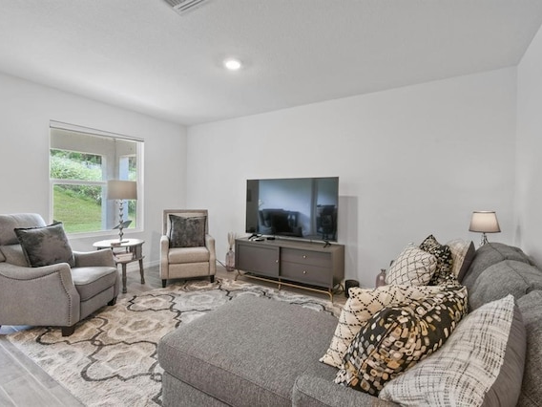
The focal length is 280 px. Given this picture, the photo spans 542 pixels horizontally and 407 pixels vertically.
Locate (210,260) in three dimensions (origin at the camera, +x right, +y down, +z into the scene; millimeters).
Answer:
(-814, 758, 3787)

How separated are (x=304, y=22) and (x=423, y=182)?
215cm

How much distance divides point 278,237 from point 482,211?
2.38m

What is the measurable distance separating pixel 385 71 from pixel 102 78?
9.88 feet

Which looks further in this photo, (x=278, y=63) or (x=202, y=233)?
(x=202, y=233)

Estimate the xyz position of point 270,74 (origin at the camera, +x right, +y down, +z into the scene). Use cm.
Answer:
(-1, -136, 299)

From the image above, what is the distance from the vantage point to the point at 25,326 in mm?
2439

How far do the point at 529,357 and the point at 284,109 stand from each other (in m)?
3.81

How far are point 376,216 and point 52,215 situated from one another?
4044mm

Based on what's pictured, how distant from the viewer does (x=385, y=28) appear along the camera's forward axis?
2.19 m

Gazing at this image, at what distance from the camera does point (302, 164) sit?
4.03 m

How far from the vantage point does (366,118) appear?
356cm

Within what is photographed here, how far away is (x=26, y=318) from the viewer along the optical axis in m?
2.30

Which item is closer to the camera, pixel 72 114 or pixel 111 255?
pixel 111 255

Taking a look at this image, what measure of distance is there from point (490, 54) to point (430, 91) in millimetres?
632

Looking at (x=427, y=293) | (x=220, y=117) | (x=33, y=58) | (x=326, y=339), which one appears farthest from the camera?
(x=220, y=117)

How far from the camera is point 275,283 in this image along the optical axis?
12.5ft

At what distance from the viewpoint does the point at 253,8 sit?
195 centimetres

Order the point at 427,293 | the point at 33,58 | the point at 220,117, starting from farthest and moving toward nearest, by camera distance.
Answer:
the point at 220,117 → the point at 33,58 → the point at 427,293

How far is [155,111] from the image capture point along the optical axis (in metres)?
4.28

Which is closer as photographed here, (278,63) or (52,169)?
(278,63)

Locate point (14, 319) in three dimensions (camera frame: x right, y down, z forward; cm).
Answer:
(-211, 95, 229)

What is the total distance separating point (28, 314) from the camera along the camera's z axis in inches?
90.1
